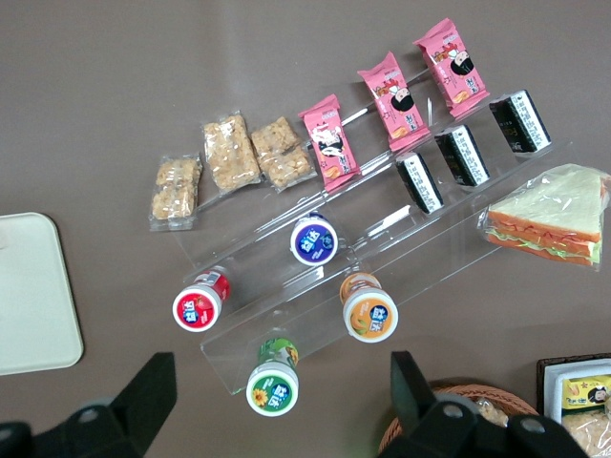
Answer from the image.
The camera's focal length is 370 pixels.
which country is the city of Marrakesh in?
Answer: Marrakesh is in Morocco.
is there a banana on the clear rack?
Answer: No, no banana there.
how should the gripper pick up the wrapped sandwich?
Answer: Grip it gently with low force so the soft bread doesn't get squashed.
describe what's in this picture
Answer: A clear stepped rack on a grey-brown surface holds or sits among packaged snacks, pink packets, black-and-white packs and small round tubs, with a wrapped sandwich to the right and dark gripper fingers at the bottom.
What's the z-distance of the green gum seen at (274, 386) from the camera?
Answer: ~38.7cm
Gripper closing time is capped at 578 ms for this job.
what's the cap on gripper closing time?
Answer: 578 ms
